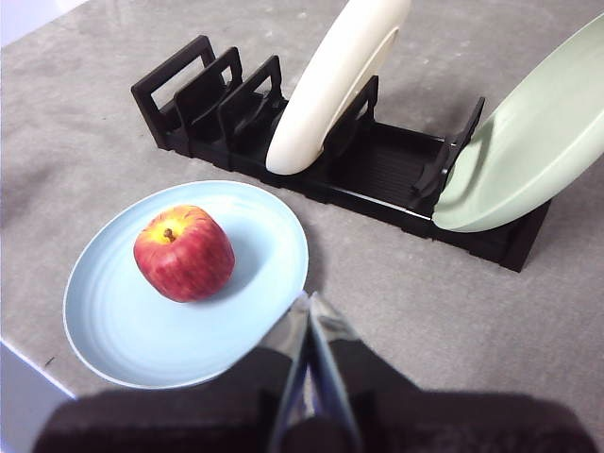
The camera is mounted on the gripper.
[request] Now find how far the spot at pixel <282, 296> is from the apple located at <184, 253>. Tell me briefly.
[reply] Just about 3.3 in.
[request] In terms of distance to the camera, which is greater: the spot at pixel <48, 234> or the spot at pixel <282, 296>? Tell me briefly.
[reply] The more distant is the spot at pixel <48, 234>.
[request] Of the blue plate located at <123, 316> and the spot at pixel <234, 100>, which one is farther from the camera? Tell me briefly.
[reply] Farther: the spot at pixel <234, 100>
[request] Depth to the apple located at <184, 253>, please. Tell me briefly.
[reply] 12.1 in or so.
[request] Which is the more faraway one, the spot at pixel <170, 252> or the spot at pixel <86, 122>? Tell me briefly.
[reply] The spot at pixel <86, 122>, it's more distant.
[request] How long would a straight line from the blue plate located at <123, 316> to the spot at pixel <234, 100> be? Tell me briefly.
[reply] ~8.7 in
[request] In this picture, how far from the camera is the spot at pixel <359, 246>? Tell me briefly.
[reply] The camera is 14.9 in from the spot at pixel <359, 246>.
